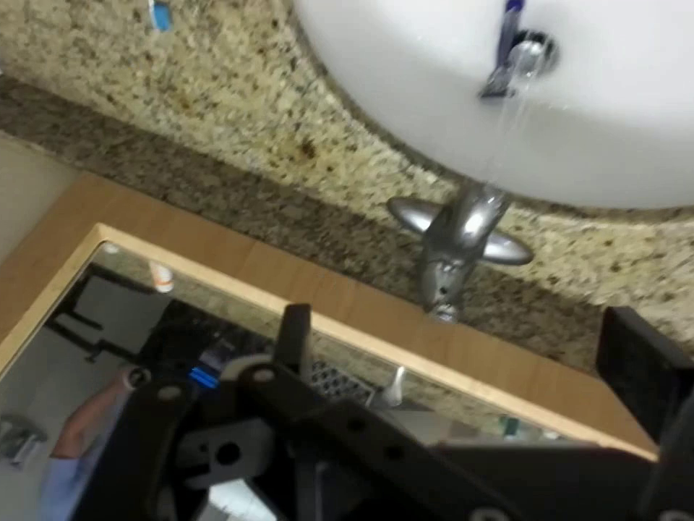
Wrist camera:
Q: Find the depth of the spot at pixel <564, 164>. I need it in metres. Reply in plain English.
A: Its depth is about 0.440 m.
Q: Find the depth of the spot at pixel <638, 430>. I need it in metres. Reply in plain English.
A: Its depth is about 0.506 m.
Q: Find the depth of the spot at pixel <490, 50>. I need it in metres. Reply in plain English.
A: Its depth is about 0.383 m.
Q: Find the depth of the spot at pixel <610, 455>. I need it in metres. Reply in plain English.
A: Its depth is about 0.093 m.
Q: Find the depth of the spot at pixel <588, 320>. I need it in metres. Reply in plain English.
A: Its depth is about 0.561 m.
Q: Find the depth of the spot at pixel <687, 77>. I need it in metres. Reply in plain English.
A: Its depth is about 0.339 m.
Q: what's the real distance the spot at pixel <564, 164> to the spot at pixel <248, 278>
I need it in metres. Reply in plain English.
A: approx 0.320 m
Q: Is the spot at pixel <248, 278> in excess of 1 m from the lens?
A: no
